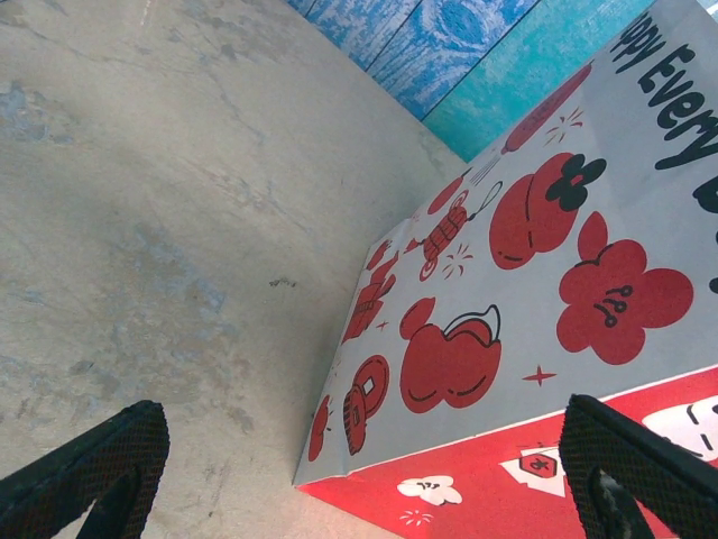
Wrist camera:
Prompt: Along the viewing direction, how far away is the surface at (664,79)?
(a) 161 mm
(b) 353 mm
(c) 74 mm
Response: (a)

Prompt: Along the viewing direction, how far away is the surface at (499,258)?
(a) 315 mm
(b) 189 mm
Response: (b)

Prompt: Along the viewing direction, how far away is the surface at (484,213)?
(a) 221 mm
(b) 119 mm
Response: (a)

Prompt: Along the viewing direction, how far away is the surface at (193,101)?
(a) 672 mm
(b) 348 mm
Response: (b)

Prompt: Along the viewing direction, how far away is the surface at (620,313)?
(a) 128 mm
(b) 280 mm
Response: (a)

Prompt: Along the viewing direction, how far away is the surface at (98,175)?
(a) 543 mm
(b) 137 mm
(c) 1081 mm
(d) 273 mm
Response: (d)

